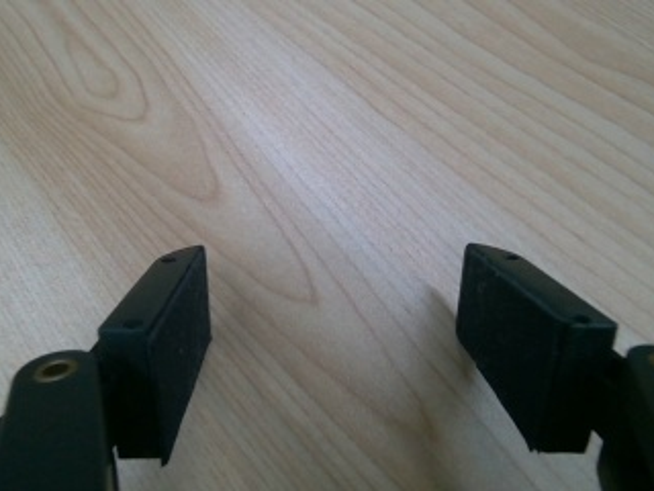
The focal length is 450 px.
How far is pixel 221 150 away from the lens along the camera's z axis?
129 mm

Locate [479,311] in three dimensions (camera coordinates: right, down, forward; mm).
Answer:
(29, 13, 87)

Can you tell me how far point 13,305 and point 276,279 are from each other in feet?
0.22

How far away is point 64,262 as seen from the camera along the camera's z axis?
0.11 meters

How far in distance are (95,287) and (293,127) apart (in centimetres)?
7.2

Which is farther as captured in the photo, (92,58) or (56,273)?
(92,58)

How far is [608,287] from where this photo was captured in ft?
0.39

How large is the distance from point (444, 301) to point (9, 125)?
0.449 feet

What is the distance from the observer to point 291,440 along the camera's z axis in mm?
99

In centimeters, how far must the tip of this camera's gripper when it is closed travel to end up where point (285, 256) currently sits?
1.4

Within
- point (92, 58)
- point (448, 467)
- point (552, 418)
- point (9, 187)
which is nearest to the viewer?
point (552, 418)

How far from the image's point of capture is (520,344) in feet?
0.25

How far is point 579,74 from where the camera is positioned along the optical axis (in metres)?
0.15

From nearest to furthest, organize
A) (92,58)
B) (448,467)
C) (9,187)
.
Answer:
1. (448,467)
2. (9,187)
3. (92,58)

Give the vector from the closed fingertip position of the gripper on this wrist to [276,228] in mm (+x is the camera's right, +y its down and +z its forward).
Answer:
(-15, -11, 8)

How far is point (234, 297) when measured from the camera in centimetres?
11.2

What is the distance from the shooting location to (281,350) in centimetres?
10.7

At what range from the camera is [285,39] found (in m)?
0.15

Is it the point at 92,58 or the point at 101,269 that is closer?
the point at 101,269

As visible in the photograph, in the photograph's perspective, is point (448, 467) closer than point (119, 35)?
Yes

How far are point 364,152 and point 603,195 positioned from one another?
0.227 feet

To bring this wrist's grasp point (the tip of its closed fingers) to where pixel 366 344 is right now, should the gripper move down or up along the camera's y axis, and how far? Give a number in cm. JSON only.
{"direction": "down", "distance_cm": 1.8}

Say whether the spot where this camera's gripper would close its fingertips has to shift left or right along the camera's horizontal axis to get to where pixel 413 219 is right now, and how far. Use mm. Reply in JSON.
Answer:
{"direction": "right", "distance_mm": 22}

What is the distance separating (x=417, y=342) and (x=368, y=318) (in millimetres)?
13

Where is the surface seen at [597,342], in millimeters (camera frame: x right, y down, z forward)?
(38, 14, 65)

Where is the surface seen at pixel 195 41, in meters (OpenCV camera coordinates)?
(-0.044, -0.068, 0.146)

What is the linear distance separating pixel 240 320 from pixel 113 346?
0.05 m
